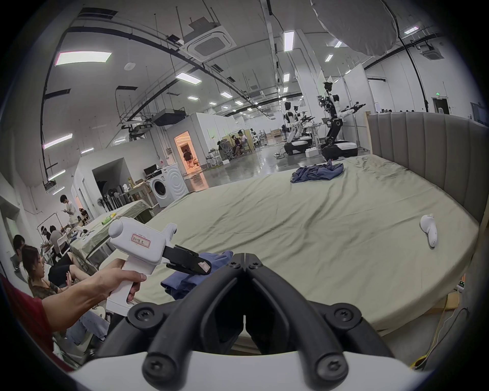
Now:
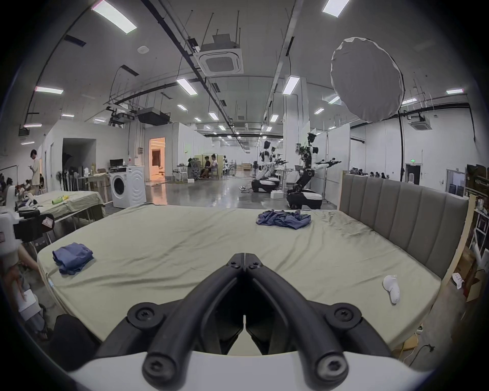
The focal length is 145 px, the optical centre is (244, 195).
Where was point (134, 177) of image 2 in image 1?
[171, 176]
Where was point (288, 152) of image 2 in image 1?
[312, 107]
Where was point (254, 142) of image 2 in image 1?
[276, 107]
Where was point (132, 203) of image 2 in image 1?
[176, 198]
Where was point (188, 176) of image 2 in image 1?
[222, 159]
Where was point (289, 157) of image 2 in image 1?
[314, 112]
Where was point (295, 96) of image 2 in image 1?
[299, 50]
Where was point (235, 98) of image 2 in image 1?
[240, 70]
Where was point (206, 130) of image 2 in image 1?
[225, 110]
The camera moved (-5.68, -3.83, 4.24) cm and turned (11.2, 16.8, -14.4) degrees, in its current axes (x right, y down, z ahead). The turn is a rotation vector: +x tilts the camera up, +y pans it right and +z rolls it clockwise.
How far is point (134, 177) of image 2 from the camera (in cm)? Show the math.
Match in image 1: (171, 176)
Lens distortion: too large to triangulate
Depth by eye ≈ 236.5 cm
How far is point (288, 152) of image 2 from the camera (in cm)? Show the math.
Match in image 1: (312, 107)
Lens distortion: too large to triangulate
Depth by eye ≈ 605.4 cm
